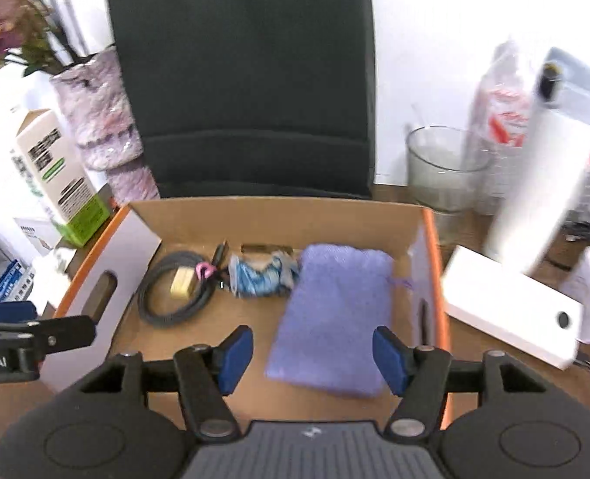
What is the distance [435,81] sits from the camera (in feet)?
0.991

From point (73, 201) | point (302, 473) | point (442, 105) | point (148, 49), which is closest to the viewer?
point (302, 473)

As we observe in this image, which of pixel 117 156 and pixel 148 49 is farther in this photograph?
pixel 117 156

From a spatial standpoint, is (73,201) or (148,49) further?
(73,201)

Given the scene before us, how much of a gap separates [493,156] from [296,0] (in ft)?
0.784

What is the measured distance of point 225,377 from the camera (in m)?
0.088

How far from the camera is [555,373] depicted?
204 millimetres

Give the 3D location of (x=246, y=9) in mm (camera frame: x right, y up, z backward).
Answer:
(-41, 180, -205)

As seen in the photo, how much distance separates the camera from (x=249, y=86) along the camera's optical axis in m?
0.255

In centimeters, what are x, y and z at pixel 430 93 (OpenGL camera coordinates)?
(14.9, 16.6, -31.5)

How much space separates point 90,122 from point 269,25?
24.0cm

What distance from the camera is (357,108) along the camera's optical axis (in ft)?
0.785

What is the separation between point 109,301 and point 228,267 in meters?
0.136

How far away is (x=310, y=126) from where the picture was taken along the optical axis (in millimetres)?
267

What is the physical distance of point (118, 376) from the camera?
0.250 feet

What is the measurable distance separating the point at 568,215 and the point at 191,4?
48.5 centimetres

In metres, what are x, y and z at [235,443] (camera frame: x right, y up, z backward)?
(-0.011, -0.037, -0.050)

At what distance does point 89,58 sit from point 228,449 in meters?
0.384

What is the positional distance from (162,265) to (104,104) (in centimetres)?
20.1

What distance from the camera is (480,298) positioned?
24.7cm

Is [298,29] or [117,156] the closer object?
[298,29]

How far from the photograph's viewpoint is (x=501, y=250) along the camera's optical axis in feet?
0.875

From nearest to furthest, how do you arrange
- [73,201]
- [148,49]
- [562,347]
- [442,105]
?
[562,347] → [148,49] → [442,105] → [73,201]
